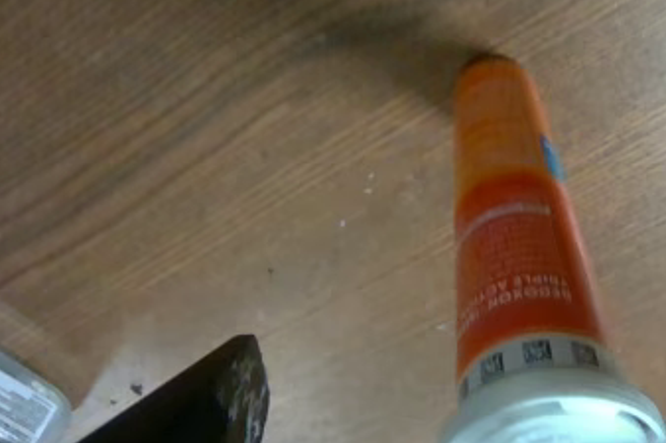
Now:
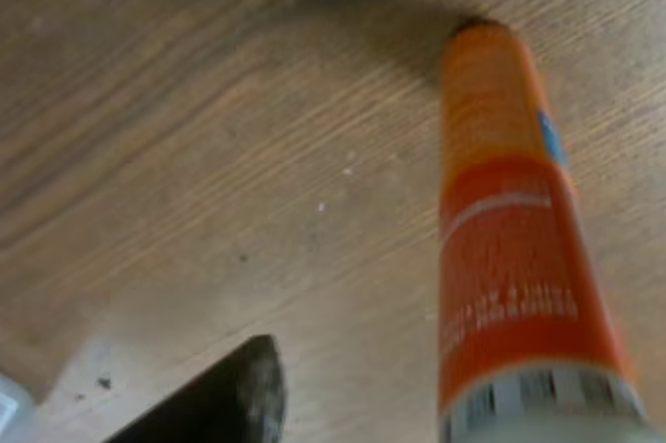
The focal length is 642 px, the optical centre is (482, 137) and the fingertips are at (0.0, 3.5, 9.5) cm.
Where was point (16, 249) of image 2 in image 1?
[64, 260]
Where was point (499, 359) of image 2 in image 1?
[506, 332]
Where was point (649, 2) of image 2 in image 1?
[640, 39]
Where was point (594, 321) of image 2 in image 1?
[586, 308]
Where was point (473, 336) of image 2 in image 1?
[486, 315]
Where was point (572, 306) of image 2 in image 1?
[567, 293]
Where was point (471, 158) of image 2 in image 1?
[482, 175]
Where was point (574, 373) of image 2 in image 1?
[567, 342]
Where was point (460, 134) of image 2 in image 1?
[472, 155]
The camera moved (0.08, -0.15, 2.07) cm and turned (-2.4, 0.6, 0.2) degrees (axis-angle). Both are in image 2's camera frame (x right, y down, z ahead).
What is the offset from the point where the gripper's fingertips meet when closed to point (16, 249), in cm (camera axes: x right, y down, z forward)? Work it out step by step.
Match in image 1: (64, 260)
Lens distortion: small
Corrected for the turn = (64, 260) rotated by (2.4, -0.6, -0.2) degrees = (58, 235)
Parallax in x = 58 − 16 = 42 px
Pixels from centre = 58 − 482 = -424 px
Depth = (focal length × move right − pixels from centre × move ahead) / parallax = (642 × 0.08 − (-424) × 2.07) / 42 = (51.36 − (-877.68)) / 42 = 929.04 / 42 = 22.1 cm
Right of the camera ≈ -16.3 cm
Down from the camera ≈ 3.9 cm
From the fingertips = (right, down, depth) − fingertips = (-16.3, 3.9, 22.1) − (0.0, 3.5, 9.5) = (-16.3, 0.4, 12.6) cm
If I closed now, would that point be between the fingertips? no
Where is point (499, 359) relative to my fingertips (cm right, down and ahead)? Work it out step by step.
Match in image 1: (506, 332)
Lens distortion: small
Corrected for the turn = (506, 332) rotated by (2.4, -0.6, -0.2) degrees = (500, 303)
Parallax in y = 303 − 359 = -56 px
Pixels from centre = 303 − 137 = 166 px
Depth = (focal length × move down − pixels from centre × move ahead) / parallax = (642 × (-0.15) − 166 × 2.07) / (-56) = (-96.3 − 343.62) / (-56) = -439.92 / (-56) = 7.9 cm
Right of the camera = (x − centre x) × depth / focal length = (499 − 482) × 7.9 / 642 = 0.2 cm
Down from the camera = (y − centre y) × depth / focal length = (359 − 137) × 7.9 / 642 = 2.7 cm
From the fingertips = (right, down, depth) − fingertips = (0.2, 2.7, 7.9) − (0.0, 3.5, 9.5) = (0.2, -0.8, -1.6) cm
If I closed now, would that point be between the fingertips? maybe
